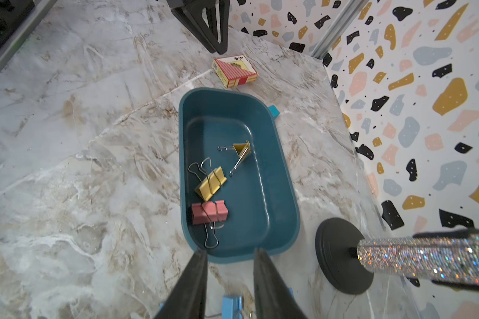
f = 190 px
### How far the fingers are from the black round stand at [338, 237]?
30.9 cm

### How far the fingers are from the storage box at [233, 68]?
40.7 cm

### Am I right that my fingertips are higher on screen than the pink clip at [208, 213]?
no

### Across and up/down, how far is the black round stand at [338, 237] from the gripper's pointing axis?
right 18.6 cm and down 18.0 cm

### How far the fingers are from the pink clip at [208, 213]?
17.6 cm

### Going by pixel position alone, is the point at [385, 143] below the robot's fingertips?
no

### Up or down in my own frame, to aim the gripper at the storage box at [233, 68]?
up

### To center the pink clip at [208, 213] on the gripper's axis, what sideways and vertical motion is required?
left 3.4 cm and down 10.2 cm

